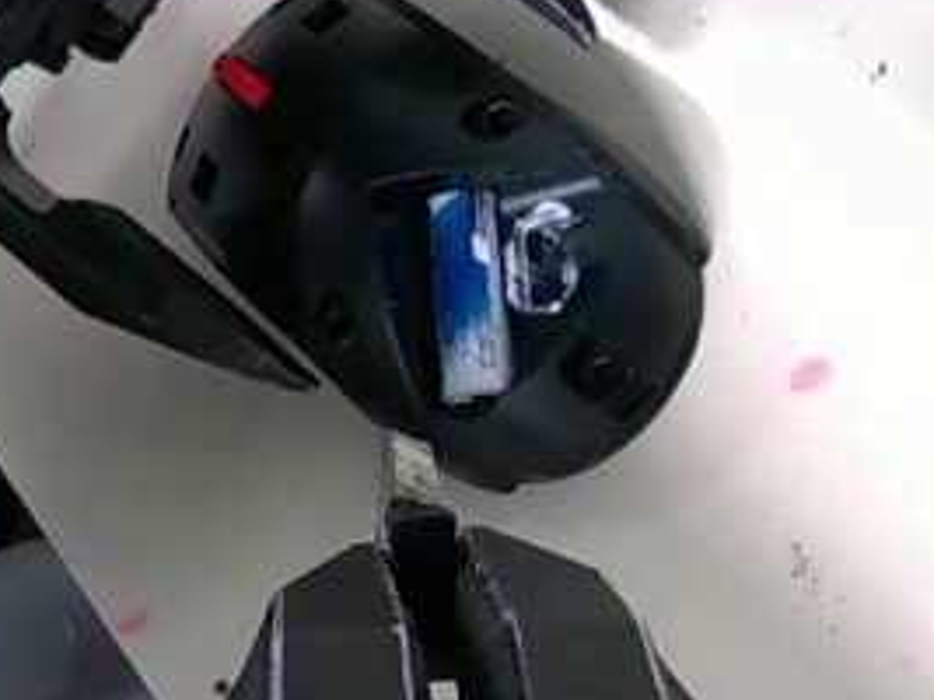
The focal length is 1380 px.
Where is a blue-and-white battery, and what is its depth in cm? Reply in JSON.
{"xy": [463, 218], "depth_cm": 22.1}
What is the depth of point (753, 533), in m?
0.211
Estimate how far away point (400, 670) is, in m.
0.075
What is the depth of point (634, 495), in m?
0.224
